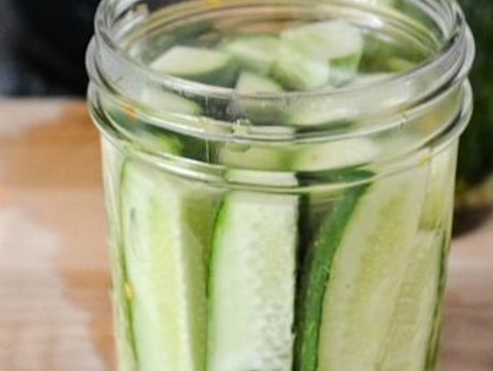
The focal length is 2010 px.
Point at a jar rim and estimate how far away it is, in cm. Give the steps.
Location: (332, 103)
Edge pixels: (90, 45), (473, 48)
Span in pixels = √((473 − 90)² + (48 − 45)²) = 383 px
Real span ≈ 8.7 cm
Depth = focal length × real span ÷ span in pixels = 2010 × 8.7 ÷ 383 = 45.7 cm
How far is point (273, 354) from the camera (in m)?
0.44
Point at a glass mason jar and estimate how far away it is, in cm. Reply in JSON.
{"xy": [278, 223], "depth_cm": 43.3}
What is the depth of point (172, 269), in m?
0.45
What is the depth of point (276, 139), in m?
0.43
